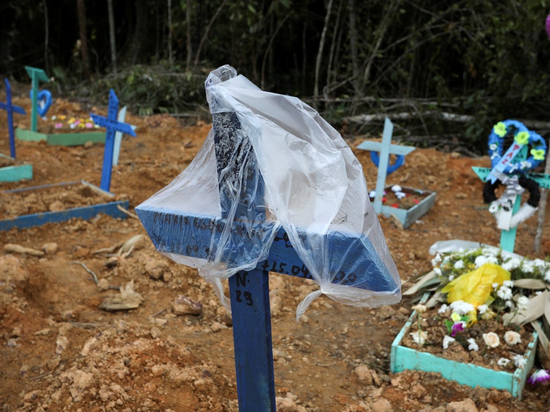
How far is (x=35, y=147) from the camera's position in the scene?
687cm

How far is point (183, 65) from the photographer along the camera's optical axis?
9.88m

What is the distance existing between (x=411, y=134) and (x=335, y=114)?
3.93ft

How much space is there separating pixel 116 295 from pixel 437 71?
24.2 ft

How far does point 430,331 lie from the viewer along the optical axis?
2.96 m

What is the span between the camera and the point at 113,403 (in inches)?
83.2

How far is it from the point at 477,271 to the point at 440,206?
2517 millimetres

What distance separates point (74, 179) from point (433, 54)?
6276 millimetres

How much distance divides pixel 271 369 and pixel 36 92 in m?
6.28

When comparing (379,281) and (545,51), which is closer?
(379,281)

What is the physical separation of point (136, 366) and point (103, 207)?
8.87 feet

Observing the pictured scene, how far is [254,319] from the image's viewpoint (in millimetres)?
1628

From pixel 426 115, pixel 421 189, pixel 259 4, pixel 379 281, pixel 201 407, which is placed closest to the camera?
pixel 379 281

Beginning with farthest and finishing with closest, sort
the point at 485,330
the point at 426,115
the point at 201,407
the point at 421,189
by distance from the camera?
the point at 426,115
the point at 421,189
the point at 485,330
the point at 201,407

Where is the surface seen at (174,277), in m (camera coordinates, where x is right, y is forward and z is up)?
(-0.68, 3.63, -0.48)

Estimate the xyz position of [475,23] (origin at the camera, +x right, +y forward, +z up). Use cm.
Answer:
(293, 786, 267)

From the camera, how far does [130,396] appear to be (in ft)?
7.13

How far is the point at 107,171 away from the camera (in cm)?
519

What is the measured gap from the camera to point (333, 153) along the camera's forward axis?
1.60m

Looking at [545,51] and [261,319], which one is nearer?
[261,319]

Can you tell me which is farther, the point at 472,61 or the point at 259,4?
the point at 259,4

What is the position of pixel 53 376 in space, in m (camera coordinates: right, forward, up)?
(-0.98, 2.37, -0.75)

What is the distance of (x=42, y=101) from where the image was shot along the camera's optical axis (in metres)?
7.33
